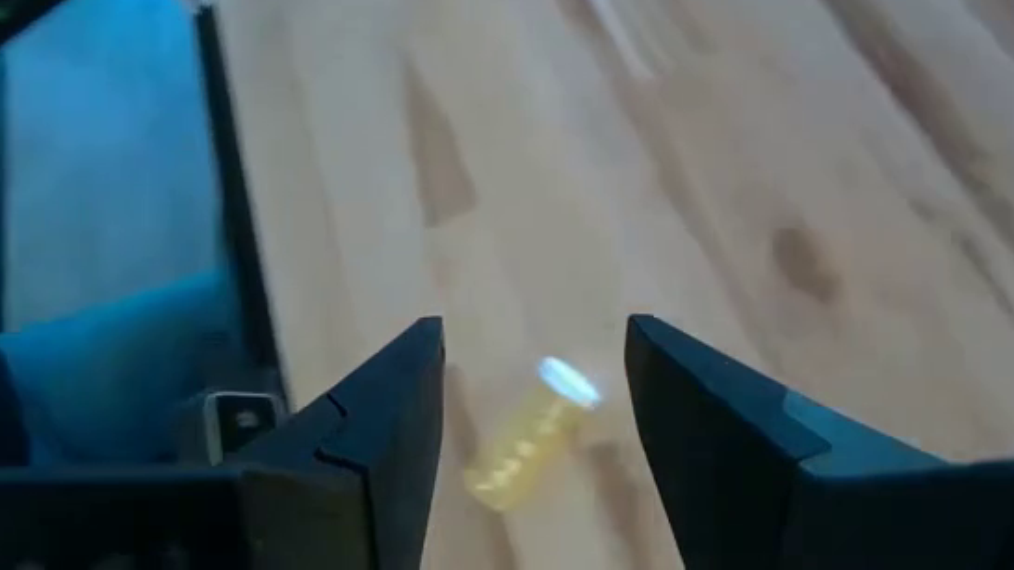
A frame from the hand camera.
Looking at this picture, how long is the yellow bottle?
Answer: 7.2 cm
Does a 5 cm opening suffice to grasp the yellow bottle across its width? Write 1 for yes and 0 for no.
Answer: 1
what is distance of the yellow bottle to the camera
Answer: 26.2 cm
